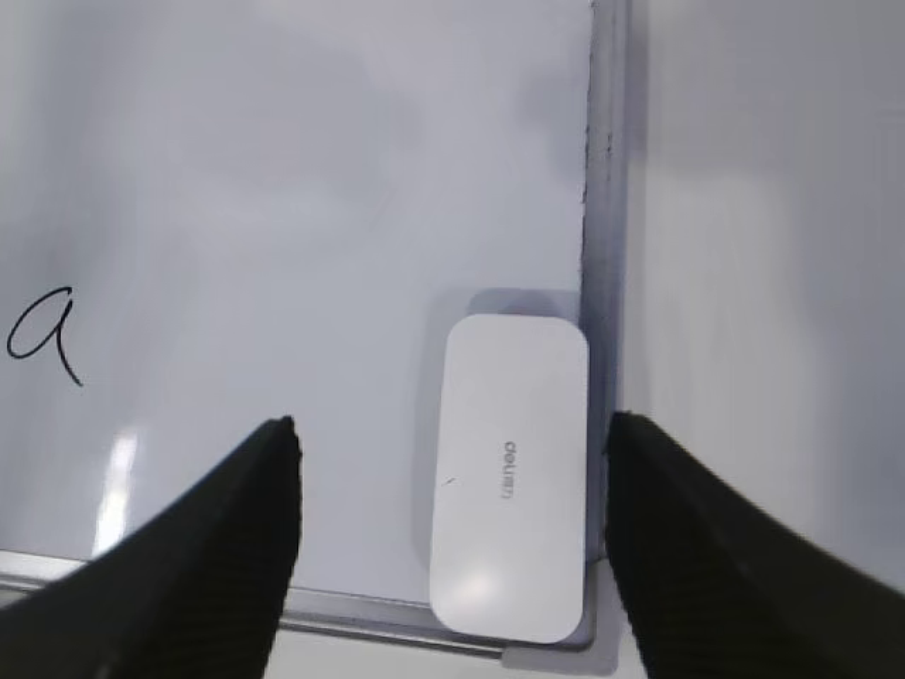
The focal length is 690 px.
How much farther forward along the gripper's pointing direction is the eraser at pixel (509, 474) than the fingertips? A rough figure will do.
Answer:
Something like 13 centimetres.
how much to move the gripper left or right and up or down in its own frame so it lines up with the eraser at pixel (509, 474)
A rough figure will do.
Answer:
The in-plane displacement from the gripper axis to the eraser at pixel (509, 474) amounts to 3 centimetres to the right and 10 centimetres down.
